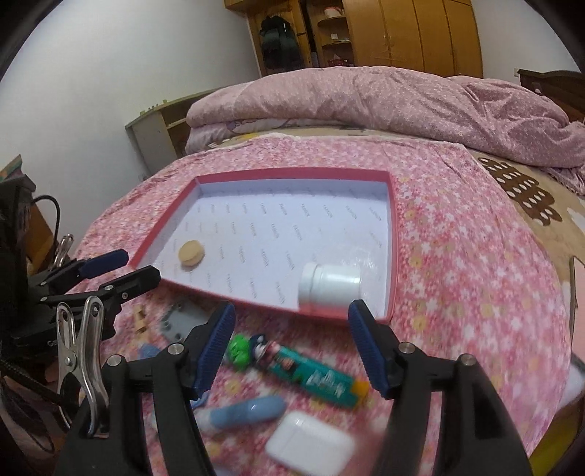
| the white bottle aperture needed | 4 cm |
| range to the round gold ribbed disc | 24 cm |
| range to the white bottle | 15 cm |
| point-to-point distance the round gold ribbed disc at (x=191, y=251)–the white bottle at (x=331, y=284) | 17 cm |
